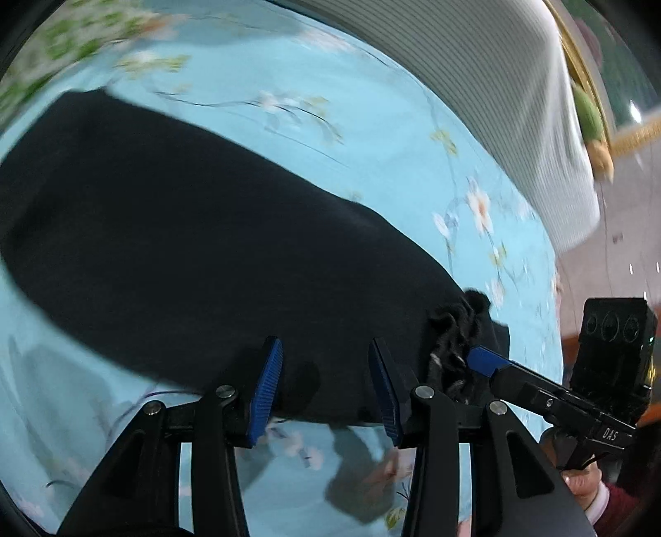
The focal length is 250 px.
1. Which is farther from the spot the photo was taken from, pixel column 460, row 213 or pixel column 219, row 200?
For pixel column 460, row 213 versus pixel column 219, row 200, the deeper object is pixel column 460, row 213.
2. i need the depth for the light blue floral bedsheet seen at column 413, row 165
I need it in cm.
As far as I can tell, the light blue floral bedsheet seen at column 413, row 165 is 24.7 cm from the camera.
3. Q: distance between pixel column 450, row 91 and the grey ribbed blanket seen at column 496, row 103 in cm?
Taking depth into account, pixel column 450, row 91 and the grey ribbed blanket seen at column 496, row 103 are 9.1 cm apart.
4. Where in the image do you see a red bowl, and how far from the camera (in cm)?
I can't answer that: there isn't a red bowl in the photo.
